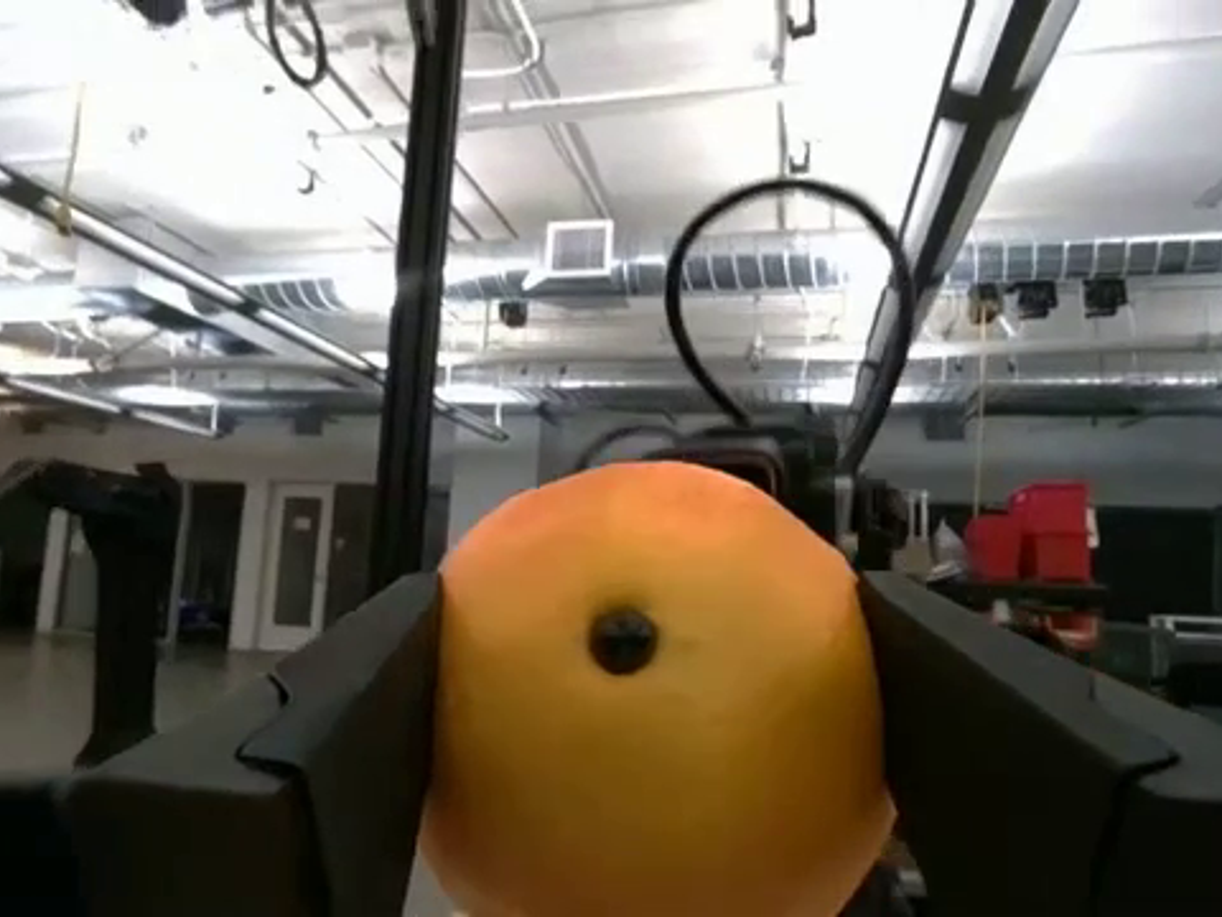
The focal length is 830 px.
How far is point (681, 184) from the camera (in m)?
3.541
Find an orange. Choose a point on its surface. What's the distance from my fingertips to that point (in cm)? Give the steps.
Where the fingertips would meet: at (641, 599), depth ≈ 10.9 cm
Orange: at (658, 788), depth ≈ 8.2 cm
Ahead = object depth - fingertip depth = 8.2 - 10.9 = -2.7 cm
Right of the fingertips ≈ -0.1 cm
Down from the fingertips ≈ 1.4 cm
Total distance = sqrt(ahead^2 + right^2 + down^2) = sqrt((-2.7)^2 + (-0.1)^2 + 1.4^2) = 3.0 cm
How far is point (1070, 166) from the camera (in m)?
3.229
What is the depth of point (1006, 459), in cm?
468.9
